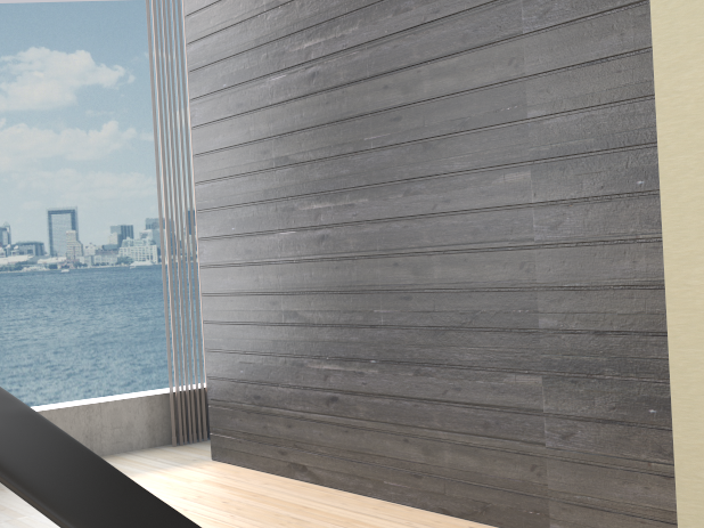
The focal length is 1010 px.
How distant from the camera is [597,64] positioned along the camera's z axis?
2.84 meters

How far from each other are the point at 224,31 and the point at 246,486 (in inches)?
75.3

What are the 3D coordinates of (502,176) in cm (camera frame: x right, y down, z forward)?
(46, -27, 313)

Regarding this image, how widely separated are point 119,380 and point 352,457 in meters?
30.4

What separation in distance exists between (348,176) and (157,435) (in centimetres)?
200

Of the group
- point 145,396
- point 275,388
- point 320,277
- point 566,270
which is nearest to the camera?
point 566,270

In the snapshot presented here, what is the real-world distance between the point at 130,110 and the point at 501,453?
31459mm

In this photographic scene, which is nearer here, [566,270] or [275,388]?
[566,270]

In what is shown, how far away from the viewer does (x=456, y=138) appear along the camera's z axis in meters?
3.28

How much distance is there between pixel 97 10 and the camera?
33.0 metres

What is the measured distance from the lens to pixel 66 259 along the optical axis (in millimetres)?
32823

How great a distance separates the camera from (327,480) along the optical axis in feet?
12.8

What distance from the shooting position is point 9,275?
3253 cm

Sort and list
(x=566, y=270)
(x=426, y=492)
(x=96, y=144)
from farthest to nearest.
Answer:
(x=96, y=144)
(x=426, y=492)
(x=566, y=270)

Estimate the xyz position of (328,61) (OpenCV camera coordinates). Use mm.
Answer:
(-88, -756, 3779)

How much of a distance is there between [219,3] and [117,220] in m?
29.6

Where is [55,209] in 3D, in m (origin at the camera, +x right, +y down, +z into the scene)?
(-9.69, -1.78, 32.77)

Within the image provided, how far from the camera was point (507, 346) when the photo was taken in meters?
3.15

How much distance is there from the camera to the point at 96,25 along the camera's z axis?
33.0m

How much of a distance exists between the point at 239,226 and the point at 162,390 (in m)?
1.28

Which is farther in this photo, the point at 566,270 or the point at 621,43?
the point at 566,270

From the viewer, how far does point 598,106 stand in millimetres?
2848

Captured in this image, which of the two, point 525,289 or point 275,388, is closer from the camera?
point 525,289
